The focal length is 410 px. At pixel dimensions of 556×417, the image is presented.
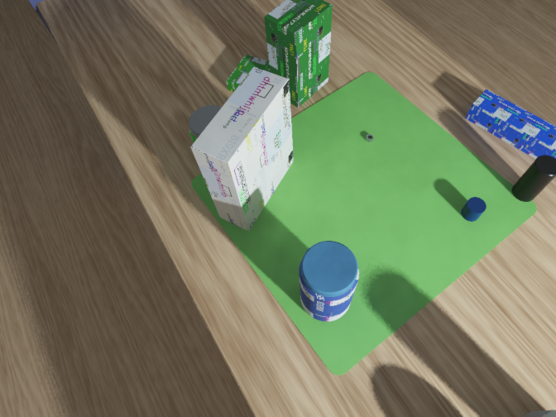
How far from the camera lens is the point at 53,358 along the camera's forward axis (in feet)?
4.767

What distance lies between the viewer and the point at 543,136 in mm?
670

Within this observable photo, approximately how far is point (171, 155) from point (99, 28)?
1.382 feet

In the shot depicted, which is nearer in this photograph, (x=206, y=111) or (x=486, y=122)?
(x=206, y=111)

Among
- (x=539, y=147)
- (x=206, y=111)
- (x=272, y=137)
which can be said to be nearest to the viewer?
(x=272, y=137)

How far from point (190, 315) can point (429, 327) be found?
1.083 meters

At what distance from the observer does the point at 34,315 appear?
1.533 meters

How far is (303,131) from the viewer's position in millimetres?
759

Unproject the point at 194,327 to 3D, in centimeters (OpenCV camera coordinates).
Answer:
(-29.9, 42.8, 147.2)

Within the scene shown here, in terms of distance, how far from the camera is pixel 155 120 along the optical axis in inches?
31.37

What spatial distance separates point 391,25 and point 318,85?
0.818 feet

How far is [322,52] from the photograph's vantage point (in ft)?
2.406

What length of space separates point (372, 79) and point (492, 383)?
1.867 feet

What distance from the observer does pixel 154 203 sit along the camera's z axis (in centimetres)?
70.7

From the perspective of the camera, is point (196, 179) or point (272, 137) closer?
point (272, 137)

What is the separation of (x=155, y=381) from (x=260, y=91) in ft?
3.916

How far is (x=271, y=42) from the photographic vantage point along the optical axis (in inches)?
27.56

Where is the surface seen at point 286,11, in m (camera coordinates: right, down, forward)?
(0.014, -0.322, 0.666)

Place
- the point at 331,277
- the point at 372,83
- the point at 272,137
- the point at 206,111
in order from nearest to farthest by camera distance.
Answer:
the point at 331,277 → the point at 272,137 → the point at 206,111 → the point at 372,83

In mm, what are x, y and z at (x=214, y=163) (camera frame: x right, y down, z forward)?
(-80, -57, 516)

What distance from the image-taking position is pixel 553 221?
0.643 m

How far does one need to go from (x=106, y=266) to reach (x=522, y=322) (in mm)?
1454
